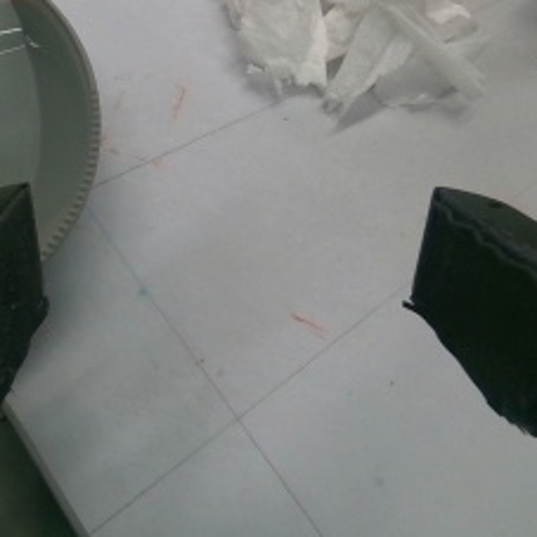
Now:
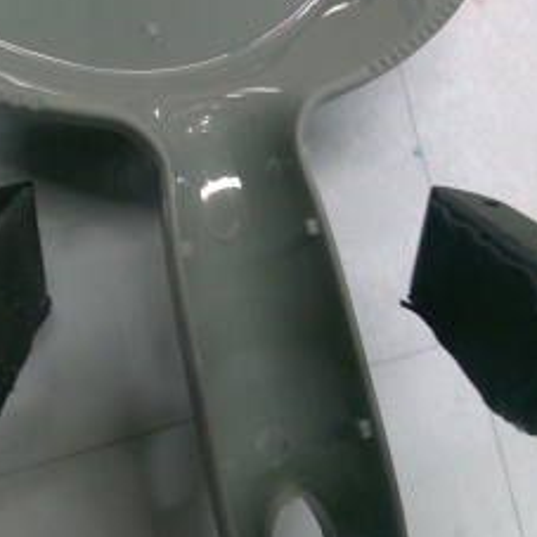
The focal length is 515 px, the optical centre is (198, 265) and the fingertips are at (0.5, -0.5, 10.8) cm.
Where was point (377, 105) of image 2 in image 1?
[96, 269]
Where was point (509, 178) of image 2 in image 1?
[227, 281]
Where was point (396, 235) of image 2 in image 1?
[146, 364]
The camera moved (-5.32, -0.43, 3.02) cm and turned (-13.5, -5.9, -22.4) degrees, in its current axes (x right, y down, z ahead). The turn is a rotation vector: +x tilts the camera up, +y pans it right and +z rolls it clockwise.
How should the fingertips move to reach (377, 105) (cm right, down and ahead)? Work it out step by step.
Match in image 1: (96, 269)
Lens distortion: small
Corrected for the turn = (96, 269) rotated by (13.5, 5.9, 22.4) degrees = (177, 119)
Shift in x = 177 - 377 = -200 px
Pixels from centre = 177 - 198 = -21 px
Depth = (focal length · move right - pixels from centre · move ahead) / shift = (515 · (-5.32) - (-21) · 3.02) / (-200) = (-2739.8 - (-63.42)) / (-200) = -2676.38 / (-200) = 13.4 cm
Right of the camera = (x - centre x) · depth / focal length = (377 - 198) · 13.4 / 515 = 4.7 cm
Down from the camera = (y - centre y) · depth / focal length = (105 - 265) · 13.4 / 515 = -4.2 cm
Offset = (right, down, depth) - fingertips = (4.7, -4.2, 13.4) - (0.5, -0.5, 10.8) = (4.2, -3.7, 2.6) cm
Between the fingers? no
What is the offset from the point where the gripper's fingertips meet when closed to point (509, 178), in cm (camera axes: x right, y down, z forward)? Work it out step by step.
Match in image 1: (227, 281)
Lens distortion: small
Corrected for the turn = (227, 281) rotated by (13.5, 5.9, 22.4) degrees = (296, 182)
Shift in x = 296 - 509 = -213 px
Pixels from centre = 296 - 198 = 98 px
Depth = (focal length · move right - pixels from centre · move ahead) / shift = (515 · (-5.32) - 98 · 3.02) / (-213) = (-2739.8 - 295.96) / (-213) = -3035.76 / (-213) = 14.3 cm
Right of the camera = (x - centre x) · depth / focal length = (509 - 198) · 14.3 / 515 = 8.6 cm
Down from the camera = (y - centre y) · depth / focal length = (178 - 265) · 14.3 / 515 = -2.4 cm
Offset = (right, down, depth) - fingertips = (8.6, -2.4, 14.3) - (0.5, -0.5, 10.8) = (8.1, -1.9, 3.5) cm
Between the fingers? no
